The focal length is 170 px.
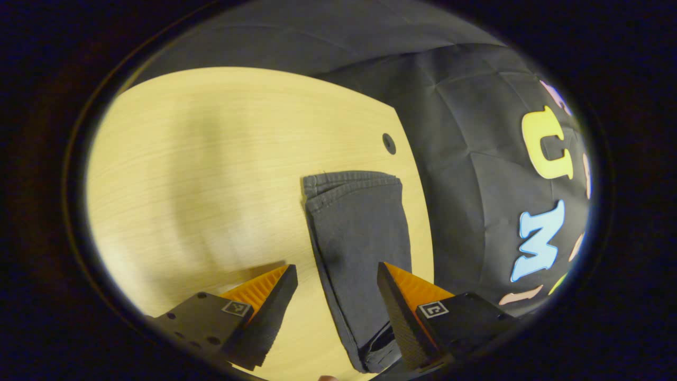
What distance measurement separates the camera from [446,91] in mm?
509

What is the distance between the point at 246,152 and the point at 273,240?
10.4 centimetres

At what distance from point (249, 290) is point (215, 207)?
8.4cm

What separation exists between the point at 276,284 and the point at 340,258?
107 mm

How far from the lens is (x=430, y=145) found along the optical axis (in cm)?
61.3

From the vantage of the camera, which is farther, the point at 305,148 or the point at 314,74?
the point at 314,74

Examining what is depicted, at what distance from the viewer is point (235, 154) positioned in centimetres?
14.1

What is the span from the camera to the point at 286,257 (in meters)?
0.158

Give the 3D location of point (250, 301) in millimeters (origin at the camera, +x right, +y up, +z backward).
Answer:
(-54, -74, -73)

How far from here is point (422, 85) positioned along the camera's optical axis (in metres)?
0.574

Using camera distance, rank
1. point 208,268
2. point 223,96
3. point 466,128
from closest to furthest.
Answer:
point 208,268 → point 223,96 → point 466,128

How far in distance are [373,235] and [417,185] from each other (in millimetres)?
290

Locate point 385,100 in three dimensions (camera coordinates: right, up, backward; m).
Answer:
(0.233, 0.531, -0.709)

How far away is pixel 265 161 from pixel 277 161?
1.5 centimetres

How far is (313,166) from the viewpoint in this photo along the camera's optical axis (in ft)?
0.681

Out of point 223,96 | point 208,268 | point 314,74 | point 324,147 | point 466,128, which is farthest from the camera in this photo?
point 314,74

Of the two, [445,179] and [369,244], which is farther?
[445,179]

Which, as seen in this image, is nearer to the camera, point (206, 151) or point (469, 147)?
point (206, 151)

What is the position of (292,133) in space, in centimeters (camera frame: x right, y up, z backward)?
(-5.8, 8.6, -19.4)

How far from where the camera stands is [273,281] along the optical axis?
10.4cm

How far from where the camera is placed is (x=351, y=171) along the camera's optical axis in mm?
243

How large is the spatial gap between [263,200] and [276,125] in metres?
0.105

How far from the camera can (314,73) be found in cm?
73.8
